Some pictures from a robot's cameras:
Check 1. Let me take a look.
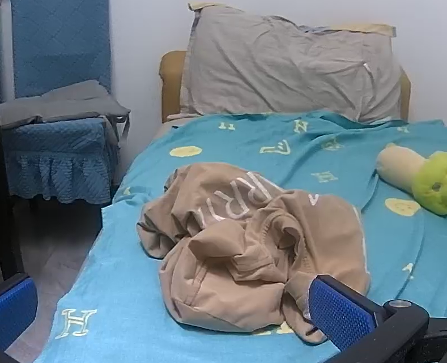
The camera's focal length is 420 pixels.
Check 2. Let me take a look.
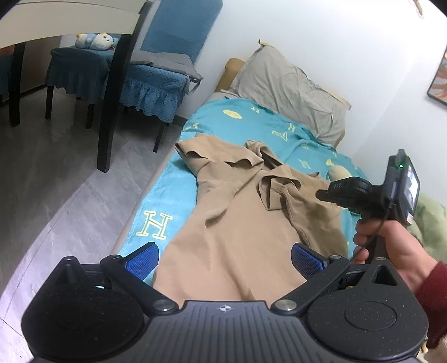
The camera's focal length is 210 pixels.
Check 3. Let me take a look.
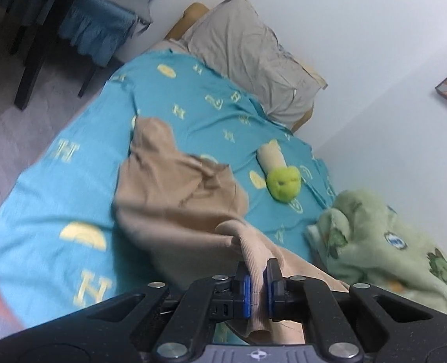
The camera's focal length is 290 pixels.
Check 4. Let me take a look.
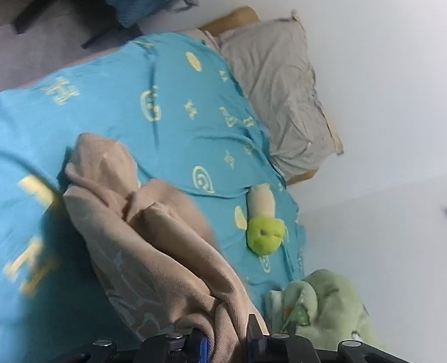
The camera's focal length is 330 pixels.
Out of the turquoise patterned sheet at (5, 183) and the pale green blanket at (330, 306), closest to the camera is the turquoise patterned sheet.
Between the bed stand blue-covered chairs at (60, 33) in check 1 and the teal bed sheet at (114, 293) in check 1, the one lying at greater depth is the bed stand blue-covered chairs.
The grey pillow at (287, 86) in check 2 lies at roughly 3 ft from the camera.
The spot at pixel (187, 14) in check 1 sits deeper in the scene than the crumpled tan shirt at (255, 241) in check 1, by 3 ft.
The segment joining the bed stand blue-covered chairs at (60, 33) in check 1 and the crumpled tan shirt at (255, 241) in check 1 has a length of 4 ft.
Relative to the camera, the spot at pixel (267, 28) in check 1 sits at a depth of 4 ft.
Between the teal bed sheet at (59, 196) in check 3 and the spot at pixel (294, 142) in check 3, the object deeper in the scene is the spot at pixel (294, 142) in check 3.
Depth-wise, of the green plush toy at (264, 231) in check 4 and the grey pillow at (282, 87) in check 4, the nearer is the green plush toy.
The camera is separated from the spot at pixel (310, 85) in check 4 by 4 ft.
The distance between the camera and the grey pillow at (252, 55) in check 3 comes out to 4 ft.
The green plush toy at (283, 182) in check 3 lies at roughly 3 ft from the camera.
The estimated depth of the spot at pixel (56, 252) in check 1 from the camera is 4 ft.
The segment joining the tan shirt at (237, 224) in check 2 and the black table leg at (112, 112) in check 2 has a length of 2 ft.
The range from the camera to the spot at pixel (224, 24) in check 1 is 4 ft.
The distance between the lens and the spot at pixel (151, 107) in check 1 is 5 ft.
